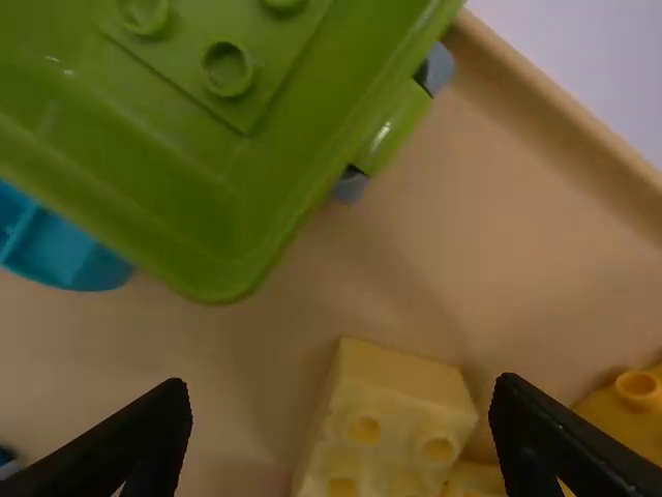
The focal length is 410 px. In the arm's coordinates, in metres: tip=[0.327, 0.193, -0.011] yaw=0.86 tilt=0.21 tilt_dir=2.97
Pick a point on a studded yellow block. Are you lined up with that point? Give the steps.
Studded yellow block: at (398, 399)
Going straight down, the gripper lands at: (341, 399)
Gap right in the picture ≈ 0.014 m
Gap up in the picture ≈ 0.004 m
Picture right, in the arm's axes = (cos(yaw), sin(yaw)) = (cos(0.86), sin(0.86)) = (0.652, 0.758)
Picture up, in the arm's axes = (-sin(yaw), cos(yaw)) = (-0.758, 0.652)
Move = gap right * picture right + gap up * picture up = 0.014 * (0.652, 0.758) + 0.004 * (-0.758, 0.652) = (0.006, 0.013) m
Target = tip + move = (0.327, 0.193) + (0.006, 0.013) = (0.333, 0.206) m
Distance to move = sqrt(0.006^2 + 0.013^2) = 0.014 m
Lined up (within 0.02 m)? 0.014 < 0.02, so yes
